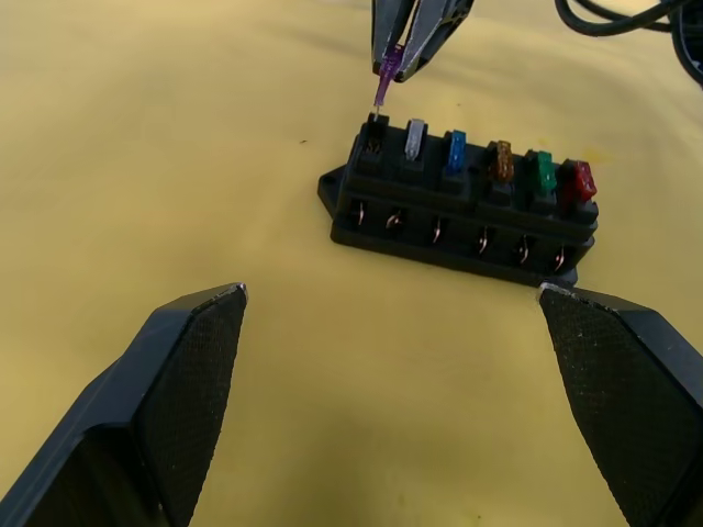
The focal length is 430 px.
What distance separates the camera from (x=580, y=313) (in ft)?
0.28

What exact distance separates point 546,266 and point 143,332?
0.15 metres

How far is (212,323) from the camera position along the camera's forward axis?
0.265 ft

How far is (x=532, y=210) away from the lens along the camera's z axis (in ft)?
0.51

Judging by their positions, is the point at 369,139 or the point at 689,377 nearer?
the point at 689,377

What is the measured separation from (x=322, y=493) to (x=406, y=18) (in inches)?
5.62

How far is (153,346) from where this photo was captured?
6.7 cm

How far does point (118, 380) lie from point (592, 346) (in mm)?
81

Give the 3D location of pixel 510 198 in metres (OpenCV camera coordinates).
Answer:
(0.058, -0.024, 0.156)

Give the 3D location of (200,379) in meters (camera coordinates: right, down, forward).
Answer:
(-0.026, 0.020, 0.075)

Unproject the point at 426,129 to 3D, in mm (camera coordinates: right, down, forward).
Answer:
(30, -52, 168)

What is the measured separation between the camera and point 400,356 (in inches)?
5.74

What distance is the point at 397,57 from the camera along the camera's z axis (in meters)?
0.14

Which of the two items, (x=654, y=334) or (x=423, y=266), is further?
(x=423, y=266)

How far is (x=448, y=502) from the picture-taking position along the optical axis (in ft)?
0.38

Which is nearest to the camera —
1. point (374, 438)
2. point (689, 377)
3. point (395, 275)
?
point (689, 377)

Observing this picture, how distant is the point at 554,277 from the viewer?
0.17 metres

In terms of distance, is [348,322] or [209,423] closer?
[209,423]

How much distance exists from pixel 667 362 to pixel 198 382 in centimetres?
7.5

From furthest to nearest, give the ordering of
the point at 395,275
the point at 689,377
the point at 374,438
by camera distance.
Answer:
the point at 395,275 → the point at 374,438 → the point at 689,377

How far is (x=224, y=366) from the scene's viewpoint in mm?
90

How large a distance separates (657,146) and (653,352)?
9.25 inches
